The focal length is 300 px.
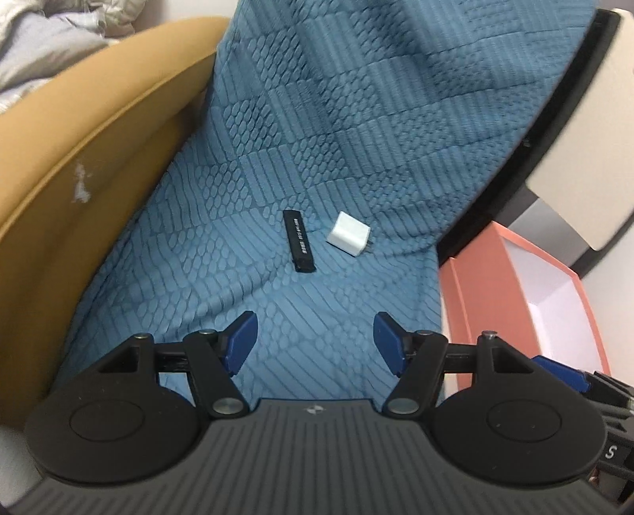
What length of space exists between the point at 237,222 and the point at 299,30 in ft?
0.740

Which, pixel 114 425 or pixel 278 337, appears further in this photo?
pixel 278 337

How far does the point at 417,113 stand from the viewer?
29.1 cm

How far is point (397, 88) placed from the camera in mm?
276

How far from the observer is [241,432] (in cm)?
5.0

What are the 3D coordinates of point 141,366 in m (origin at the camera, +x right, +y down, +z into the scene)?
(-0.051, 0.033, 0.069)

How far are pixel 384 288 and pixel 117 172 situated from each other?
12.58 inches

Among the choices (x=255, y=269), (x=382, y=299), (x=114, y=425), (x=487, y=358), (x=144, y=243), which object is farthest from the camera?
(x=382, y=299)

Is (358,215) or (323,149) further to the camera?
(358,215)

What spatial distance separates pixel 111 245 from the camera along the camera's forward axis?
0.744 ft

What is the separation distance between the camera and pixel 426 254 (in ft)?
1.385

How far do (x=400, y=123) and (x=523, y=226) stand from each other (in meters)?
0.755

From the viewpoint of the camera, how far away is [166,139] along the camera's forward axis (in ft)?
0.846

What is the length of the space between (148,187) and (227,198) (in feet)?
0.320

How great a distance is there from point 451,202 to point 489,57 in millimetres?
197

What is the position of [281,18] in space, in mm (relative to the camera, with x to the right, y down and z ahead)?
(-38, -235, 232)

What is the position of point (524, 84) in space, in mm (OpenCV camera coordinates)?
(231, -187, 237)

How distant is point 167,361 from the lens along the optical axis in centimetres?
8.3

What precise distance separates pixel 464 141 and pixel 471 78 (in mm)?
78

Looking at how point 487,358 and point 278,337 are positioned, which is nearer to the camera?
point 487,358

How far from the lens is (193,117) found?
0.974ft

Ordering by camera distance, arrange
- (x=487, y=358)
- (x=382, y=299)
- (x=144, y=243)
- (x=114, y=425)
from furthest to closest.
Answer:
(x=382, y=299) → (x=144, y=243) → (x=487, y=358) → (x=114, y=425)

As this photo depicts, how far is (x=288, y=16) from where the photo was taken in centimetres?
23.0
